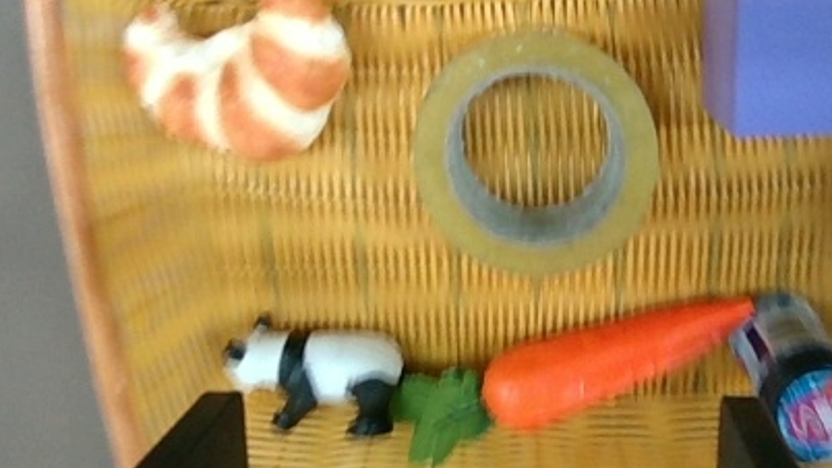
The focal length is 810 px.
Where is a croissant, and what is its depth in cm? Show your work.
Position in the image: (247, 90)
Opposite edges: (145, 109), (343, 35)
Size in the image = √((343 − 145)² + (109 − 35)²) = 211 px
Physical size ≈ 9.7 cm
Distance = focal length × physical size ÷ size in the image = 810 × 9.7 ÷ 211 = 37.2 cm
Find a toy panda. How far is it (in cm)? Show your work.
Position in the image: (321, 367)
Opposite edges: (224, 365), (394, 390)
Size in the image = √((394 − 224)² + (390 − 365)²) = 172 px
Physical size ≈ 8.9 cm
Distance = focal length × physical size ÷ size in the image = 810 × 8.9 ÷ 172 = 41.9 cm
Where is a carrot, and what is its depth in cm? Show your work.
Position in the image: (541, 379)
Opposite edges: (486, 400), (753, 311)
Size in the image = √((753 − 486)² + (400 − 311)²) = 281 px
Physical size ≈ 14.1 cm
Distance = focal length × physical size ÷ size in the image = 810 × 14.1 ÷ 281 = 40.6 cm
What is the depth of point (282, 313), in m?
0.425
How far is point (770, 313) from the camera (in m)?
0.398
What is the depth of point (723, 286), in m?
0.420
